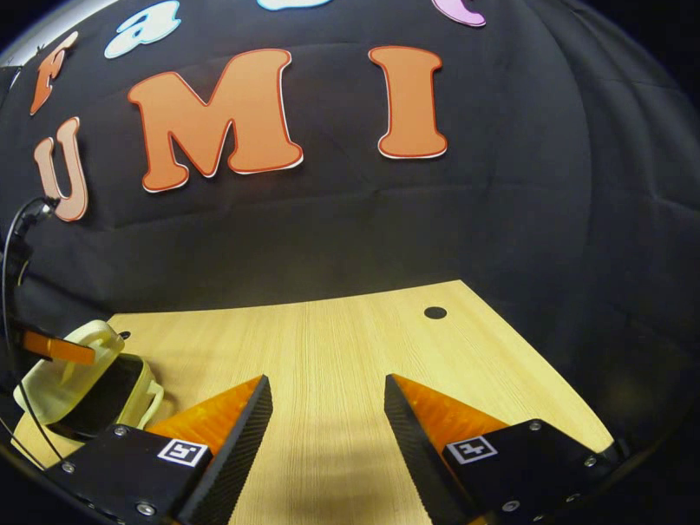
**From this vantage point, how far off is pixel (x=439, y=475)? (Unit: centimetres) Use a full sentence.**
From the viewpoint of this photo, pixel (x=439, y=475) is 6.2 cm away.

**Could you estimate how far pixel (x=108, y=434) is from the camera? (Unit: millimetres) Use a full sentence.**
Pixel (x=108, y=434) appears at a camera distance of 52 mm.

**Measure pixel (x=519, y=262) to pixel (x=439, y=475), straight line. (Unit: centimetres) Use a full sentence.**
The real-world distance between pixel (x=519, y=262) and pixel (x=439, y=475) is approximately 83.2 cm.

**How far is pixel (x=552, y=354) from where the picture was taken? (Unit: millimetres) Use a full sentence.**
The range from the camera to pixel (x=552, y=354) is 919 mm.

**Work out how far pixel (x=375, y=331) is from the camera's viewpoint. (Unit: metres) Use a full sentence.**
The camera sees pixel (x=375, y=331) at a depth of 0.611 m.

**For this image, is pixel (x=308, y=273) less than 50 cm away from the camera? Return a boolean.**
False

